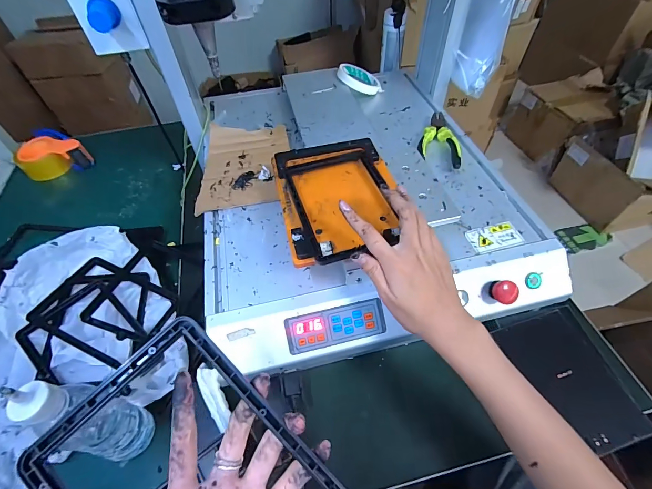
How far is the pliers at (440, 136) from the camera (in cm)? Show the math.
Opposite edges: (434, 112), (458, 168)
Physical size across the line of sight ≈ 10.5 cm
Apparent size = √((458 - 434)² + (168 - 112)²) = 61 px
Focal length ≈ 330 px
Depth = focal length × physical size / apparent size = 330 × 10.5 / 61 = 56.8 cm
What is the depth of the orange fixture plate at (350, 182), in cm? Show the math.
Opposite edges: (324, 144), (347, 258)
Physical size across the line of sight ≈ 15.0 cm
Apparent size = √((347 - 324)² + (258 - 144)²) = 116 px
Depth = focal length × physical size / apparent size = 330 × 15.0 / 116 = 42.7 cm
